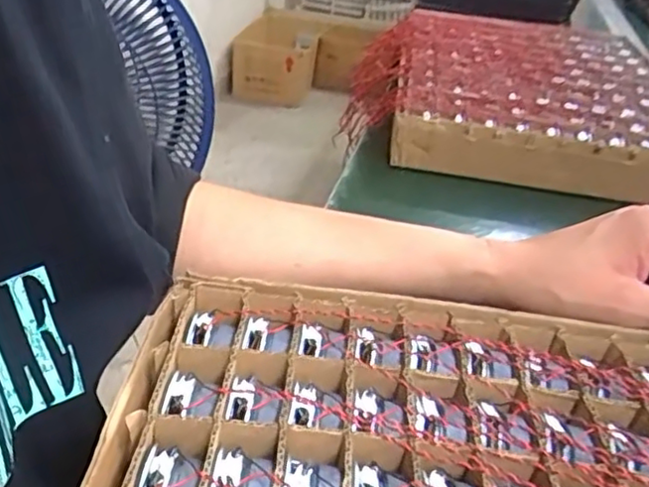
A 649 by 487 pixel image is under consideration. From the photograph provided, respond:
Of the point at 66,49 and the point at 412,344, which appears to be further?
the point at 412,344

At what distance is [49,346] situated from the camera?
0.27 meters

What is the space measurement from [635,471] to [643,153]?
38.3 cm

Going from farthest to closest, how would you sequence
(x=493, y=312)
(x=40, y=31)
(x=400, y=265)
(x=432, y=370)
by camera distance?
1. (x=400, y=265)
2. (x=493, y=312)
3. (x=432, y=370)
4. (x=40, y=31)

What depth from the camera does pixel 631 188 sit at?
0.58 m

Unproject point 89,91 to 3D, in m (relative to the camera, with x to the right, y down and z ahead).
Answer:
(-0.092, -0.059, 0.259)

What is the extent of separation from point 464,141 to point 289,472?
421 mm

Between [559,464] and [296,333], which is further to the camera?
[296,333]

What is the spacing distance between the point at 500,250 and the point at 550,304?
0.129 feet

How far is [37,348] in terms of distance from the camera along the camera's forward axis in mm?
264

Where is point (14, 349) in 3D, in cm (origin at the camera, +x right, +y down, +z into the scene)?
(-12.7, 4.3, 25.5)

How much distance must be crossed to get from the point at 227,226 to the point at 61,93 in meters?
0.15

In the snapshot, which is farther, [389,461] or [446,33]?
[446,33]

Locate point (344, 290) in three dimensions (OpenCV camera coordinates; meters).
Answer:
(0.010, 0.025, 0.347)

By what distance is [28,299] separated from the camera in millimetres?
255

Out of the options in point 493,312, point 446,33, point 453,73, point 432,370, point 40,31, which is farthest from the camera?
point 446,33

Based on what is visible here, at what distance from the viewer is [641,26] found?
1354 mm

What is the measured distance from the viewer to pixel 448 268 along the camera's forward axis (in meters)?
0.38

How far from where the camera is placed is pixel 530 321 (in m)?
0.34

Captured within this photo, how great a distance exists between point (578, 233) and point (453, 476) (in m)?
0.17

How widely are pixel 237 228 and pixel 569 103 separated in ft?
1.42

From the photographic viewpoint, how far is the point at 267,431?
0.835 ft

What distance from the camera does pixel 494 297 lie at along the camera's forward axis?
368 mm
